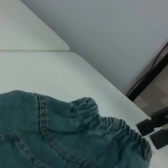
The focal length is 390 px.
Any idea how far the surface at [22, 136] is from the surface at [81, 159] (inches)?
2.9

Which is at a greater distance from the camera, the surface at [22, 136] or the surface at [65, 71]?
surface at [65, 71]

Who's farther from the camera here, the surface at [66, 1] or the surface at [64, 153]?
surface at [66, 1]

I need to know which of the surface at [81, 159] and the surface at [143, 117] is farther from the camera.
surface at [143, 117]

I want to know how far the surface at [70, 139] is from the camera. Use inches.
17.7

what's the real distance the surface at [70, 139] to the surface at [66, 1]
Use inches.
20.0

